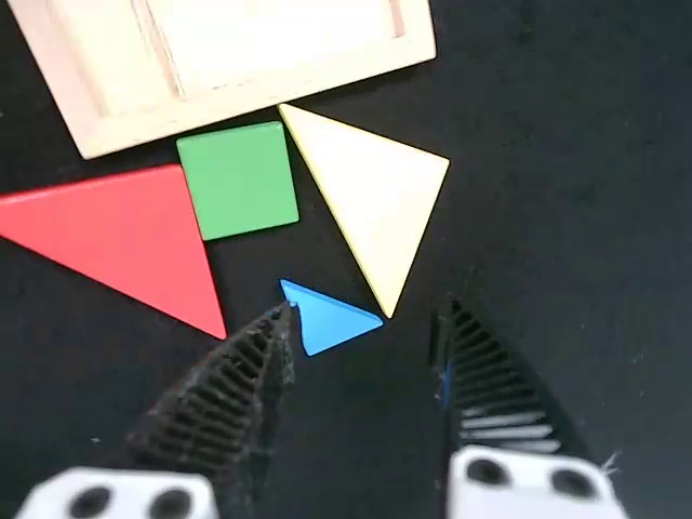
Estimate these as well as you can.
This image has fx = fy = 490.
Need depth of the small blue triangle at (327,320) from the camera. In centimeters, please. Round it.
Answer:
20 centimeters
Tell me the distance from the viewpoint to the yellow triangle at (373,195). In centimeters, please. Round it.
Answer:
19 centimeters
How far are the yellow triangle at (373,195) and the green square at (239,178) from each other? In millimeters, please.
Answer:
51 millimeters
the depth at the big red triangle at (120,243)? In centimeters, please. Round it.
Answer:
17 centimeters
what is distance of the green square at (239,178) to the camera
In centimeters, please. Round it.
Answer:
17 centimeters
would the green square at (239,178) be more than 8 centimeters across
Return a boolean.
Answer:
false
